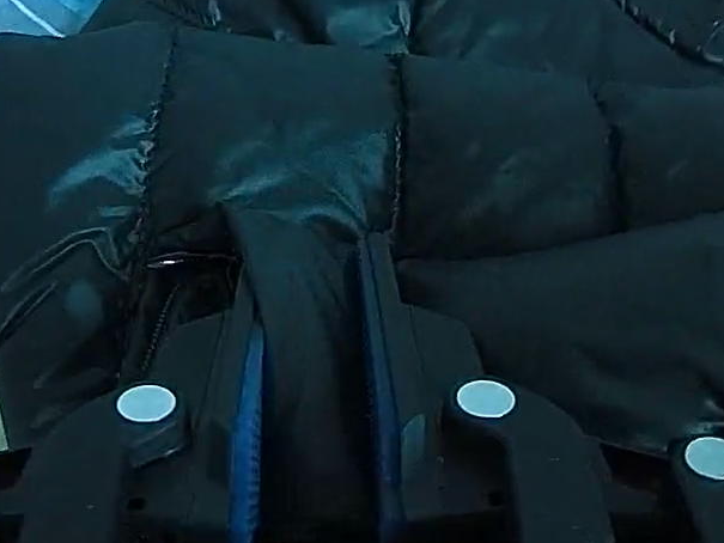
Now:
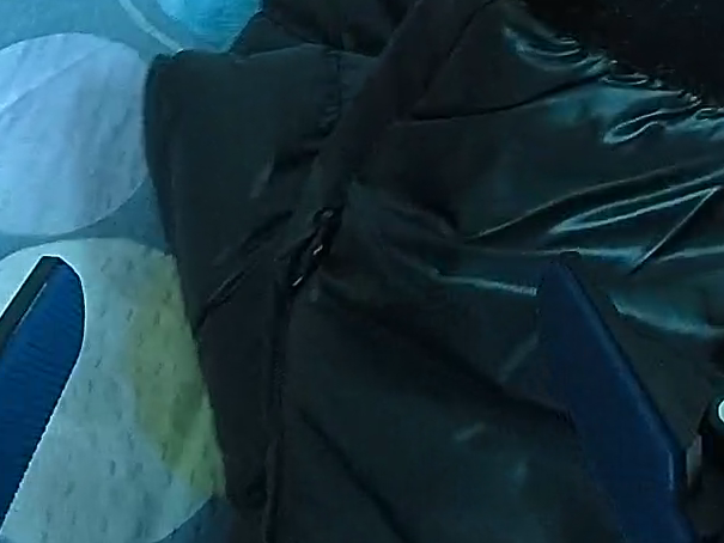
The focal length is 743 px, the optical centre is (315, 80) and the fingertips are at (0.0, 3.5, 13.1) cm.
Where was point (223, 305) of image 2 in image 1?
[18, 330]
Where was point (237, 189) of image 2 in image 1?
[39, 192]
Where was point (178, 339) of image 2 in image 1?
out of view
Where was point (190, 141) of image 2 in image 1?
out of view
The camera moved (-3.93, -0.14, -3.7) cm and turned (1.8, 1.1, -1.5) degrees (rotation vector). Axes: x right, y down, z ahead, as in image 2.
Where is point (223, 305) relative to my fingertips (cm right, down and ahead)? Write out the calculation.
In image 1: (18, 330)
Lens distortion: too large to triangulate
Depth by eye ~ 15.6 cm
Right of the camera ~ -2.0 cm
Down from the camera ~ 4.9 cm
Offset = (right, down, depth) - fingertips = (-2.0, 4.9, 15.6) - (0.0, 3.5, 13.1) = (-2.0, 1.4, 2.5) cm
Between the fingers? no
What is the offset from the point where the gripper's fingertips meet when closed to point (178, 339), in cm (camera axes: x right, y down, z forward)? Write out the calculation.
In image 1: out of view, so can't triangulate
Depth by eye ~ 18.9 cm
Right of the camera ~ -3.7 cm
Down from the camera ~ 7.0 cm
Offset = (right, down, depth) - fingertips = (-3.7, 7.0, 18.9) - (0.0, 3.5, 13.1) = (-3.7, 3.5, 5.8) cm
Between the fingers? no
